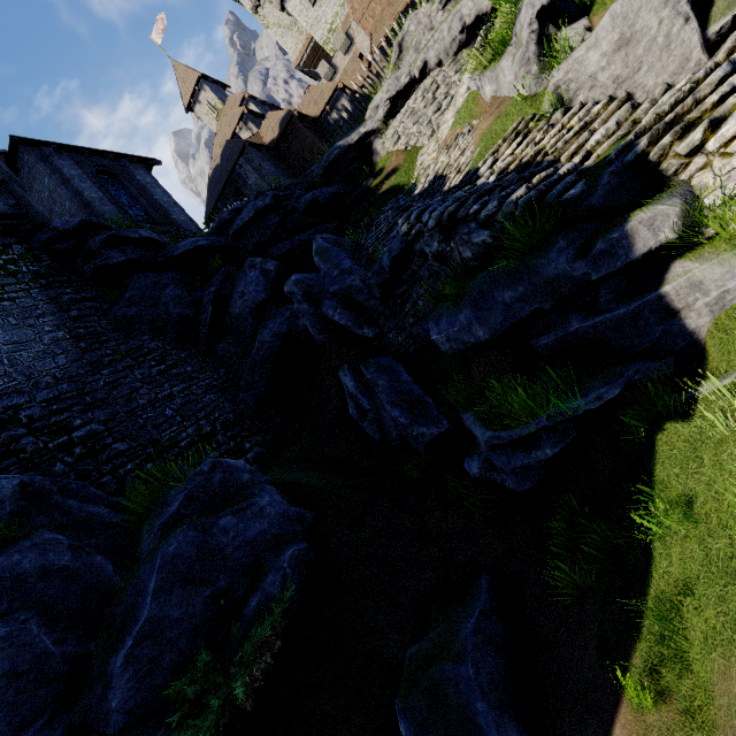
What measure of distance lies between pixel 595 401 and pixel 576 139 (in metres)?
5.02

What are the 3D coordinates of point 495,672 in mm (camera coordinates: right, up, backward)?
(1748, -4184, -5062)

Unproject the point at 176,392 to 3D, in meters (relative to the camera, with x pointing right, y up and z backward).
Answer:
(-7.16, -0.92, -13.77)

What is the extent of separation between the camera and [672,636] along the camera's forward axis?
3.83 m

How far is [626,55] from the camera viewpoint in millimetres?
6266

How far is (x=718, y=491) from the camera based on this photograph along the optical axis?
4.00 metres

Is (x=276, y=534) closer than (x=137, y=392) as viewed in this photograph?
Yes

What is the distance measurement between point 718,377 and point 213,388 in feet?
48.1

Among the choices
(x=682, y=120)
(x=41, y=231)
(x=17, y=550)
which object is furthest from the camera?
(x=41, y=231)

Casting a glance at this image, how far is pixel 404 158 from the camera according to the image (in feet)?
60.8

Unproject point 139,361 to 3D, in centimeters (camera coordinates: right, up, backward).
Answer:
(-856, 24, -1380)

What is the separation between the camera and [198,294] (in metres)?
16.3

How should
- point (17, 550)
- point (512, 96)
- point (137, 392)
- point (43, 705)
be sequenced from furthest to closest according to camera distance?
point (137, 392)
point (512, 96)
point (17, 550)
point (43, 705)

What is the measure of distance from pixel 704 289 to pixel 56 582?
10.7 metres

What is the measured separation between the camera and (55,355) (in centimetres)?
1246

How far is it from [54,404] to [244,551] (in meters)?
8.51

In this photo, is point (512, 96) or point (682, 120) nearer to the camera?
point (682, 120)

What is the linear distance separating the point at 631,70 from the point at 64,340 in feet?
56.0

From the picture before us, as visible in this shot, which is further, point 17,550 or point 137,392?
point 137,392

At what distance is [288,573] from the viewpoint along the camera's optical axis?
7.00 meters

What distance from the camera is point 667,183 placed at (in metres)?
4.69

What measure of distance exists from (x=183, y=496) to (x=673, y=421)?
9079 mm

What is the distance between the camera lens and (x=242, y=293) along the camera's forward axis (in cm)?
1566
